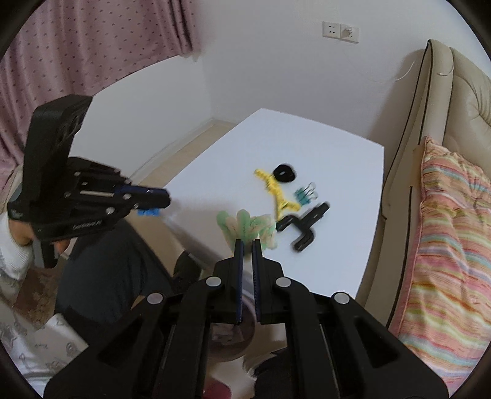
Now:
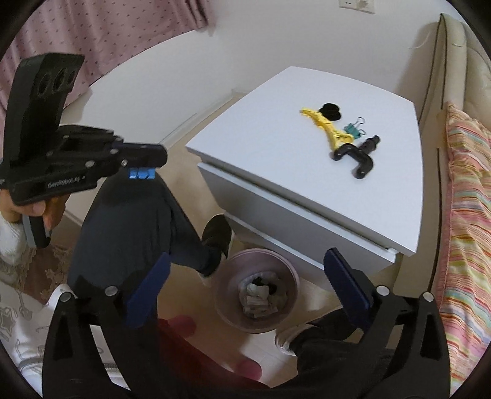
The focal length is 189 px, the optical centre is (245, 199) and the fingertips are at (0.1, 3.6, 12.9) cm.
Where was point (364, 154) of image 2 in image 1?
[306, 226]
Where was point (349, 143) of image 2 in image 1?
[292, 214]
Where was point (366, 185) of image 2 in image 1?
[302, 259]
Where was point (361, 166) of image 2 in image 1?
[302, 238]
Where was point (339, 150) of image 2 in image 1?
[280, 222]
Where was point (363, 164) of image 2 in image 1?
[304, 237]
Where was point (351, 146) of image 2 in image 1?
[293, 218]
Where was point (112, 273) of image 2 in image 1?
[94, 304]
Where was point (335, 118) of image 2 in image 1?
[289, 179]
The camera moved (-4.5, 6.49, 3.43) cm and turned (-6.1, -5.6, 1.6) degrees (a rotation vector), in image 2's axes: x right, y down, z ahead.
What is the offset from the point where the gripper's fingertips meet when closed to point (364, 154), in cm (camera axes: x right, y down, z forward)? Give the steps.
Same point in image 1: (306, 226)
Lens distortion: too large to triangulate
Depth by eye ≈ 19.9 cm
Right of the camera ≈ 15.0 cm
Down from the camera ≈ -5.6 cm
From the fingertips = (right, down, depth) - fingertips = (15.0, -5.6, 19.9) - (0.1, 3.6, 12.9) = (14.9, -9.2, 7.0) cm
Is that point where the fingertips would close? no
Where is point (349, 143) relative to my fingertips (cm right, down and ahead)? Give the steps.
Same point in image 1: (292, 214)
Lens distortion: too large to triangulate
Depth by eye ≈ 21.3 cm
Right of the camera ≈ 13.5 cm
Down from the camera ≈ -7.3 cm
From the fingertips = (right, down, depth) - fingertips = (13.5, -7.3, 21.3) - (0.1, 3.6, 12.9) = (13.4, -10.9, 8.4) cm
Is that point where the fingertips would close? no
